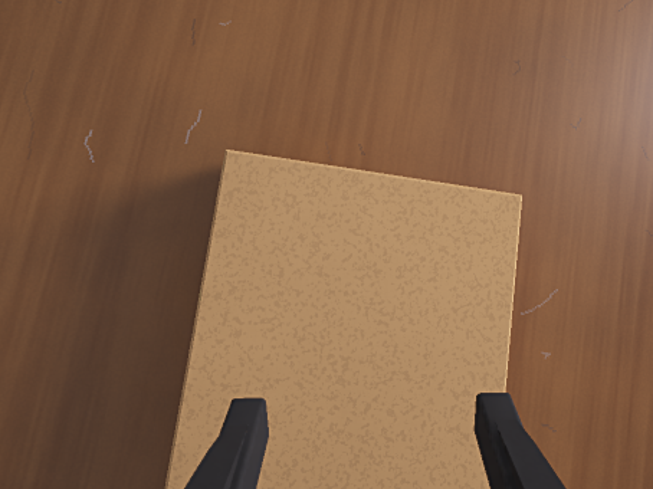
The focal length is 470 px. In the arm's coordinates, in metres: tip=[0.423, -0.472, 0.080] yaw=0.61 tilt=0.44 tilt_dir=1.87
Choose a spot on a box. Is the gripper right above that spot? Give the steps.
Box: at (353, 367)
Where the gripper would land: (352, 366)
Error right in the picture ~ 0.000 m
Error up in the picture ~ 0.000 m
Picture right, in the arm's axes = (cos(yaw), sin(yaw)) = (cos(0.61), sin(0.61)) = (0.820, 0.573)
Picture up, in the arm's axes = (-sin(yaw), cos(yaw)) = (-0.573, 0.820)
Move = error right * picture right + error up * picture up = 0.000 * (0.820, 0.573) + 0.000 * (-0.573, 0.820) = (0.000, 0.000) m
New position = tip + move = (0.423, -0.472) + (0.000, 0.000) = (0.423, -0.472) m
Distance to move = sqrt(0.000**2 + 0.000**2) = 0.000 m
Lined up (within 0.02 m)? 0.000 < 0.02, so yes
